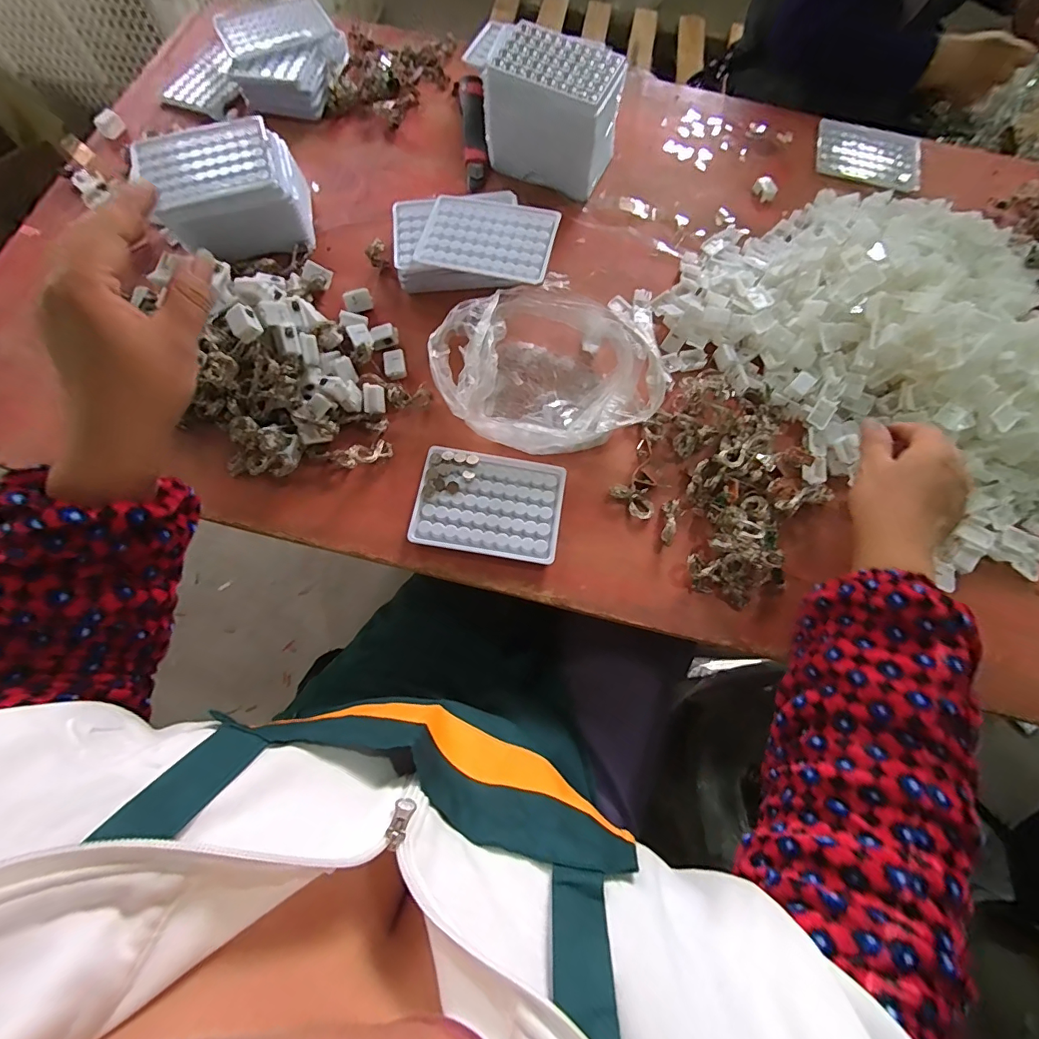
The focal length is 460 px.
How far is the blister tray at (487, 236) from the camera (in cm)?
46.4
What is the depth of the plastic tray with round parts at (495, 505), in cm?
42.4
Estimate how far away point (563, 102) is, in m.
0.471
